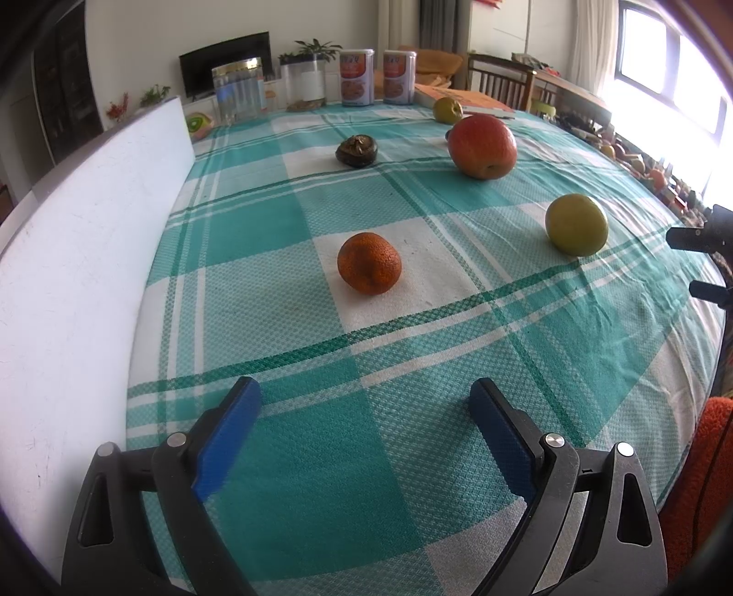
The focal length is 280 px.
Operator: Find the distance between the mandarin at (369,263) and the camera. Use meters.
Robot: 0.129 m
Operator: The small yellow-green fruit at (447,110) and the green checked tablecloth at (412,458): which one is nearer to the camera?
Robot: the green checked tablecloth
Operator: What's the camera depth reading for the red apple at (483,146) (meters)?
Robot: 0.202 m
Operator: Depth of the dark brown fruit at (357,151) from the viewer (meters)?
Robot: 0.234 m
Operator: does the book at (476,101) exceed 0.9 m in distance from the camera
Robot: no
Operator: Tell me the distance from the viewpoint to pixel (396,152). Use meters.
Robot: 0.274 m
